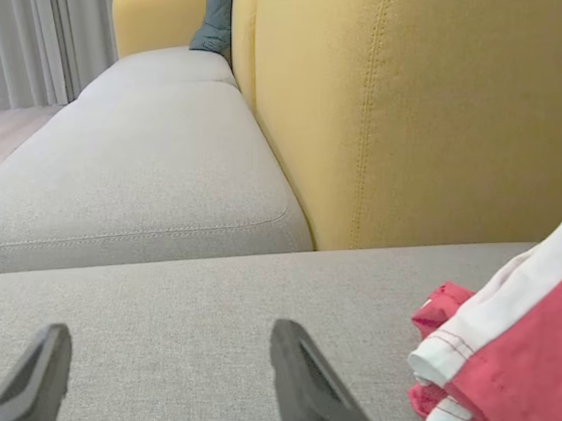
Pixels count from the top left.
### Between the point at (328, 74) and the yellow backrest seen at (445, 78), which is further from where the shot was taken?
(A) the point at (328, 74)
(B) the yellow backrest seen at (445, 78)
(A) the point at (328, 74)

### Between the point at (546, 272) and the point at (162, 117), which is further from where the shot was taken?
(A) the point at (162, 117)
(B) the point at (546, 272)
(A) the point at (162, 117)

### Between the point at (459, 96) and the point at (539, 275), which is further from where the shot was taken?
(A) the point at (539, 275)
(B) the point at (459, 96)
(B) the point at (459, 96)

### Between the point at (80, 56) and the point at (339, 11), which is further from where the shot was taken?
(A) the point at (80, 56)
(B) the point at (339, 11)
(A) the point at (80, 56)

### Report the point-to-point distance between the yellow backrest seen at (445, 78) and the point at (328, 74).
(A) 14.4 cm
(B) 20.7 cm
(A) 14.4 cm

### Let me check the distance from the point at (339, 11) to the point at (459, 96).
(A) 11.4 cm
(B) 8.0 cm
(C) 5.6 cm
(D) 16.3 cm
(D) 16.3 cm

